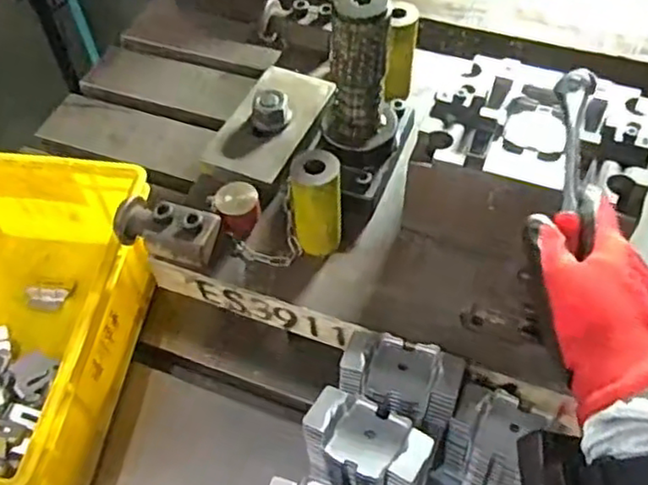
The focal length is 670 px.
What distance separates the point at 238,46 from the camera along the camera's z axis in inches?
41.84

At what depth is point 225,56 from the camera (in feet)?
3.474

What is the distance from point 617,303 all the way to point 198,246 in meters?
0.342

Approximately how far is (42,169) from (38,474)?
32.7 centimetres

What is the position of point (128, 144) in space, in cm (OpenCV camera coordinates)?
(-25.9, -12.5, 88.0)

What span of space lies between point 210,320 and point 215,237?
0.158 m

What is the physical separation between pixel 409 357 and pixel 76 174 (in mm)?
392

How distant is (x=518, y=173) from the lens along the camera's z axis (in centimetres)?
53.7

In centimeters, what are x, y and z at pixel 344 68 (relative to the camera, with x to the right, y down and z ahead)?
(1.5, -14.2, 56.5)

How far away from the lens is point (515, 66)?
584mm

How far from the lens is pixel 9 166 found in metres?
0.698

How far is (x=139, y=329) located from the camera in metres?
0.710

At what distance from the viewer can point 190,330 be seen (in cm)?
71.8

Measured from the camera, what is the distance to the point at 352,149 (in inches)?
24.78

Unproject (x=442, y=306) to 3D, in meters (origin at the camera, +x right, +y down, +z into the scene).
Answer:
(0.098, 0.056, 0.573)

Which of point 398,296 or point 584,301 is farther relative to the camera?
point 398,296

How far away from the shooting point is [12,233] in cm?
77.8

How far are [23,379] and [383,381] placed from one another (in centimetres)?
36.8

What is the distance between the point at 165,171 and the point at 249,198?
0.278m
